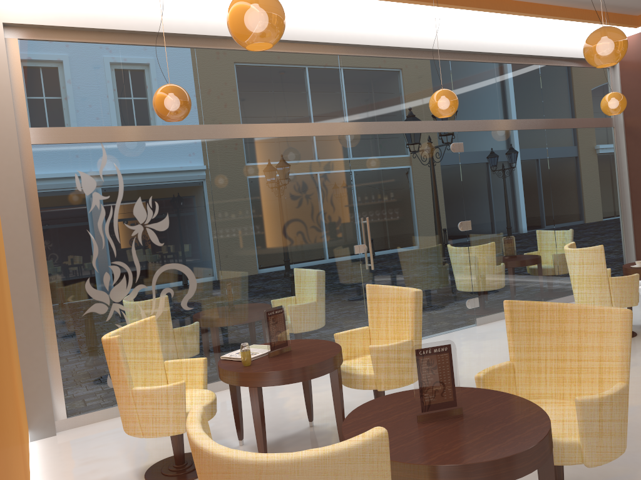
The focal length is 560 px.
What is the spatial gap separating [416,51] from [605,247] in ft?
14.1

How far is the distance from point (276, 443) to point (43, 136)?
3.25 meters

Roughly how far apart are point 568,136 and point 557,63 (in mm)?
1054

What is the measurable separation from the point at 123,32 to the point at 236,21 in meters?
2.93

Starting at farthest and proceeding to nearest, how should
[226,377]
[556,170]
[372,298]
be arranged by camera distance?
[556,170], [372,298], [226,377]

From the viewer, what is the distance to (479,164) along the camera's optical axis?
7.20m

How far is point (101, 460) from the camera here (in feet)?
13.4

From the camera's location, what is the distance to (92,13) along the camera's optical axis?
493 cm

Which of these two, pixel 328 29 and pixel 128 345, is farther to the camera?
pixel 328 29

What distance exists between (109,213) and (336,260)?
243 centimetres

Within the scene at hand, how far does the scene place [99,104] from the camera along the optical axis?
16.5 feet

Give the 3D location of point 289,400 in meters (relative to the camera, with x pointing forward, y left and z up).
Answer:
(4.99, 0.28, -1.44)

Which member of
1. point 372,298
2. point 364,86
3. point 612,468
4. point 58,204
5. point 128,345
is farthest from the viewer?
point 364,86

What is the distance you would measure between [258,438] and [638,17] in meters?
8.03

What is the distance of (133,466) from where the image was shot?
392 centimetres

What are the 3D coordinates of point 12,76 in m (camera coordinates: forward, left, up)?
(4.70, 2.61, 1.38)

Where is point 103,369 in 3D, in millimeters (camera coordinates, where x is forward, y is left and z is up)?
(5006, 1956, -1166)

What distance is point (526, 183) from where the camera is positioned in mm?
7611

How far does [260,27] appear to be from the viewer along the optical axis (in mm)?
2696

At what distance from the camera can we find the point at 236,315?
5.61 meters

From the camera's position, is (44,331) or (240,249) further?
(240,249)

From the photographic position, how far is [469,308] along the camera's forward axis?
7.08m

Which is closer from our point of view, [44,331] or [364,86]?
[44,331]
